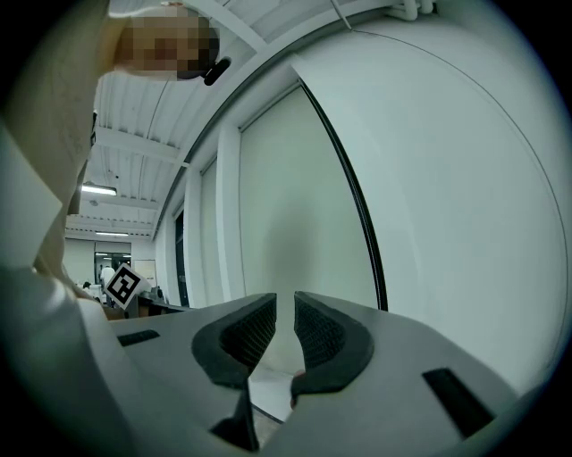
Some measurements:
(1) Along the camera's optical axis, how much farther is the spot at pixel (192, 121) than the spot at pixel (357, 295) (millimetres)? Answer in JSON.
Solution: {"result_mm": 723}
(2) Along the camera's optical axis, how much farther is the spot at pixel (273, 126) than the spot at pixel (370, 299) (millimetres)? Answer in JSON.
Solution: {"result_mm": 512}
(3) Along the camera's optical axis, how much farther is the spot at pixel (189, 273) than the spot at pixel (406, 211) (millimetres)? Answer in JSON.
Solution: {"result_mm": 1008}
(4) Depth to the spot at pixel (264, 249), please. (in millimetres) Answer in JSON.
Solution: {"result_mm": 835}
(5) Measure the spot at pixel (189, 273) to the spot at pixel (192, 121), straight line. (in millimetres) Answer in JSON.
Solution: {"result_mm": 1803}
